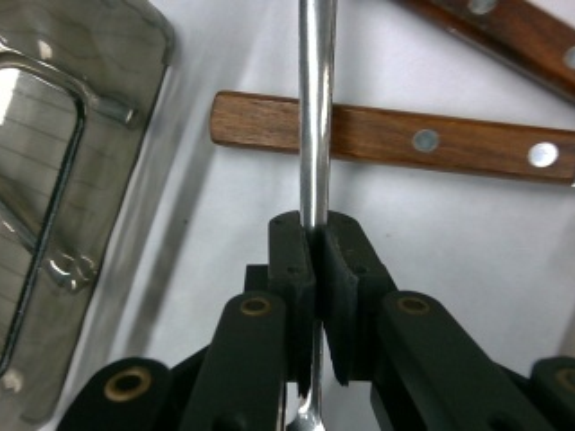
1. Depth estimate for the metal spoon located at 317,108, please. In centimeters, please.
8.6 cm.
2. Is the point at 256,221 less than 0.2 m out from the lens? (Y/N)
Y.
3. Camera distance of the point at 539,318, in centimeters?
10.5 cm.
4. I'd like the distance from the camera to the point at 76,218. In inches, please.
4.3 in.
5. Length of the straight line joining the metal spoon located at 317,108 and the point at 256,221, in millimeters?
47 mm.
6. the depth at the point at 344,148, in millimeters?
104 mm.
